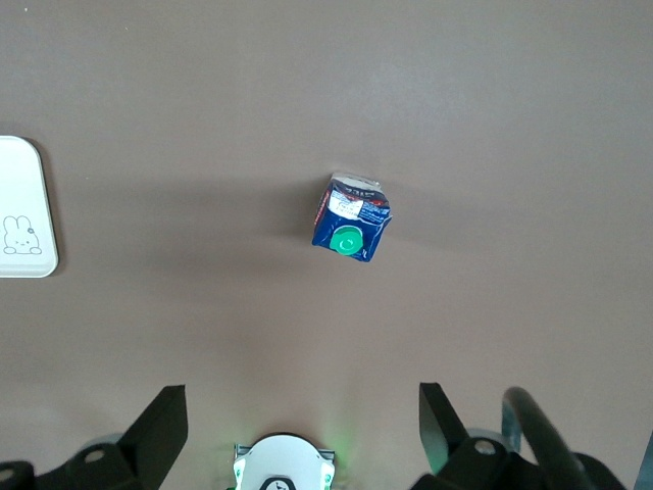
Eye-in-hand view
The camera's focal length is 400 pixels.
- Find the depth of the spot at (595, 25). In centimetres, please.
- 53.8 centimetres.
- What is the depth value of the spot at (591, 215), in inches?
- 24.1 inches.
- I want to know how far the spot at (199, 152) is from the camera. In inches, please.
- 23.2 inches.
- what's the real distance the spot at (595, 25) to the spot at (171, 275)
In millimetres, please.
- 722 millimetres.
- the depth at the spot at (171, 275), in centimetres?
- 64.3 centimetres.
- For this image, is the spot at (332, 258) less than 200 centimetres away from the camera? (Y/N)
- Y.
